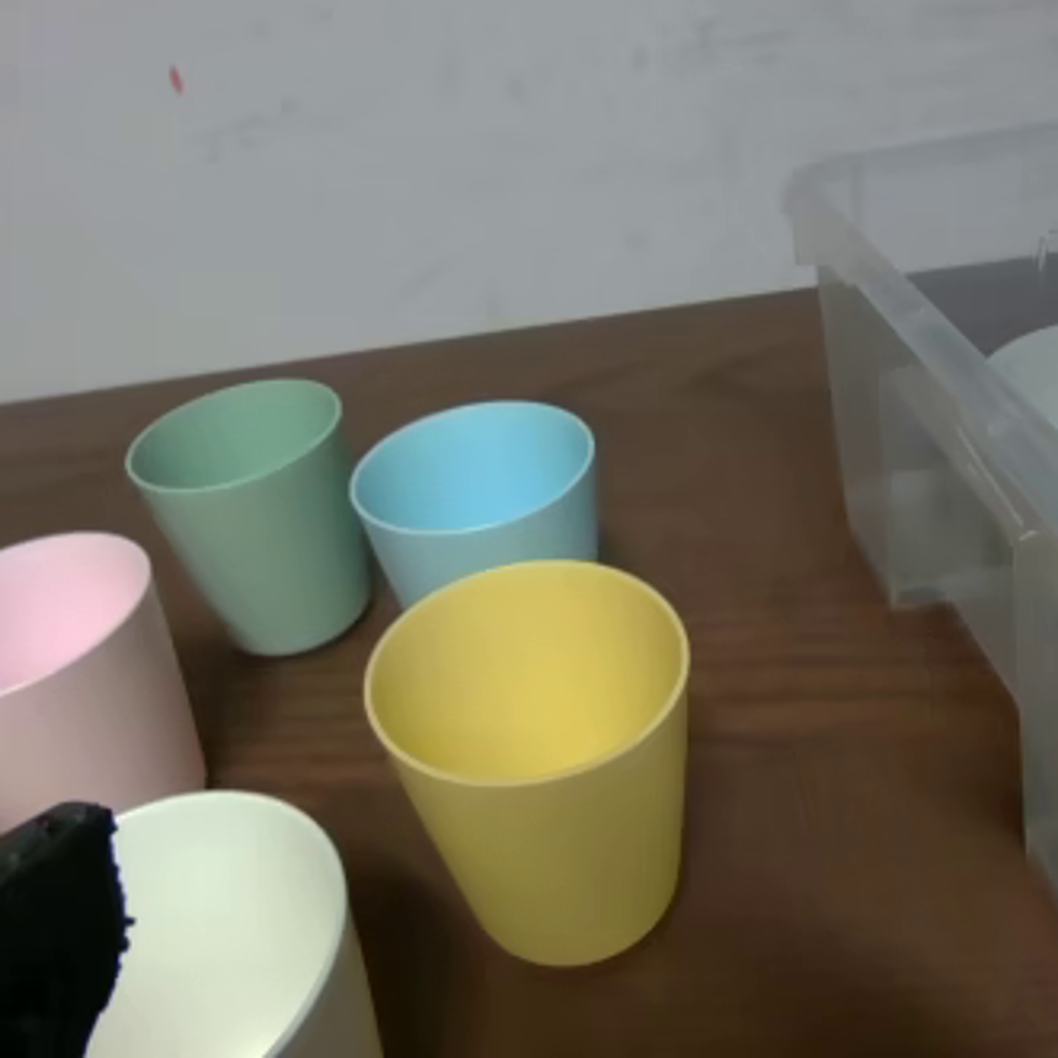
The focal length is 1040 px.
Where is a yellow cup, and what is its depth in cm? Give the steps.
Location: (529, 672)
Endpoints: (517, 953), (531, 563)
Size in pixels = √((531 − 517)² + (953 − 563)²) = 390 px
Real size ≈ 9.9 cm
Depth = focal length × real size ÷ size in pixels = 1040 × 9.9 ÷ 390 = 26.4 cm
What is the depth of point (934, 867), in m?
0.276
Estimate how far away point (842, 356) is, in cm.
32.2
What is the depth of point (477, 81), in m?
0.529
